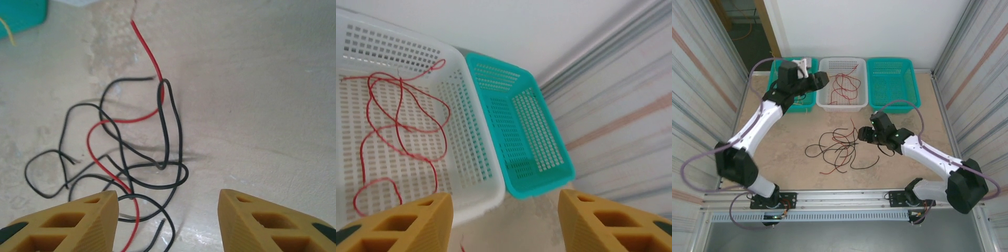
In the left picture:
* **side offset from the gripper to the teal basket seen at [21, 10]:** Left: 206mm.
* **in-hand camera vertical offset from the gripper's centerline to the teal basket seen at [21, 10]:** Up: 85mm.
